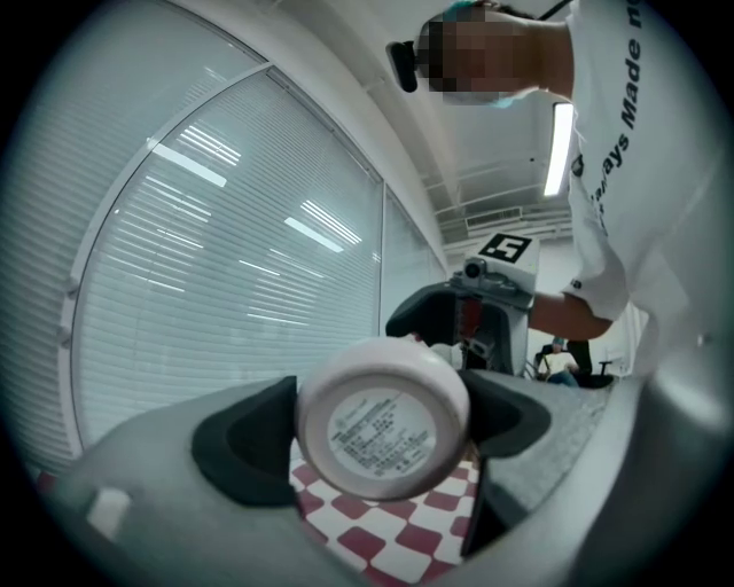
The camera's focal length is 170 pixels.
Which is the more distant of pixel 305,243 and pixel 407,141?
Pixel 407,141 is more distant.

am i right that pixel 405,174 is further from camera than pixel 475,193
no

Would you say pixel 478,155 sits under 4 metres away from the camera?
yes

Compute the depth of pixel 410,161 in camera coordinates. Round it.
Pixel 410,161 sits about 2.1 metres away.

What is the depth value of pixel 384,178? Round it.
Roughly 1.3 metres from the viewpoint.

